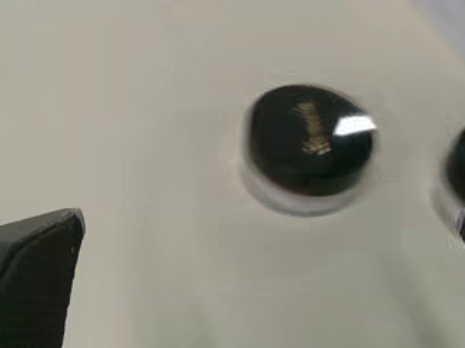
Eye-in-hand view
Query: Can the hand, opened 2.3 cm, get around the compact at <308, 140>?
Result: No.
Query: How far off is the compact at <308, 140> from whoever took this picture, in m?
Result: 0.225
